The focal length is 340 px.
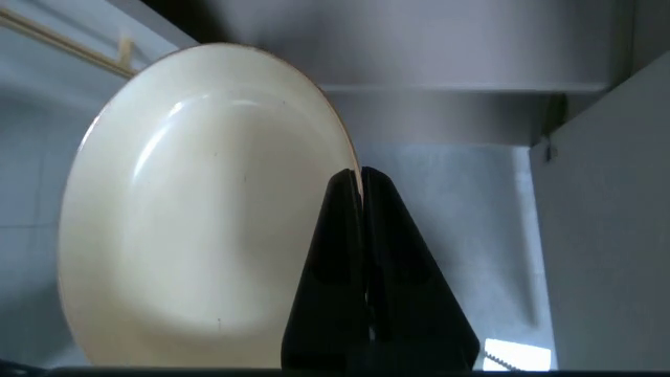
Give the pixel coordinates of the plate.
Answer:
[199,199]

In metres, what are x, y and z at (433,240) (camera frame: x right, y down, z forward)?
(0.240, 0.122, 0.808)

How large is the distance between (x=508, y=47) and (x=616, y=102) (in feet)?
0.361

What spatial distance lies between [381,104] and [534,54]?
12.76 inches

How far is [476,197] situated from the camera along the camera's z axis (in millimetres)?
786

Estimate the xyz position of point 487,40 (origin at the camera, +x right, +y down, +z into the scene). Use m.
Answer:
(0.159, -0.153, 0.348)

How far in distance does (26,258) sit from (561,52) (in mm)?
882

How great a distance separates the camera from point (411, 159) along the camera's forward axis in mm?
819

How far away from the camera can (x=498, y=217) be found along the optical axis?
775mm

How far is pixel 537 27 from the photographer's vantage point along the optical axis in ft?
1.101

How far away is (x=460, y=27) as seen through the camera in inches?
14.11

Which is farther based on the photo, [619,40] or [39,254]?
[39,254]

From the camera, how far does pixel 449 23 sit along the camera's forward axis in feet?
1.189

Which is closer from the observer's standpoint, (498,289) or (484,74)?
(484,74)

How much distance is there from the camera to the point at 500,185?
2.538 feet

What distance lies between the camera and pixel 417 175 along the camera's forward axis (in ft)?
2.687

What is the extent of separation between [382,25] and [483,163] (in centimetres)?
50.5
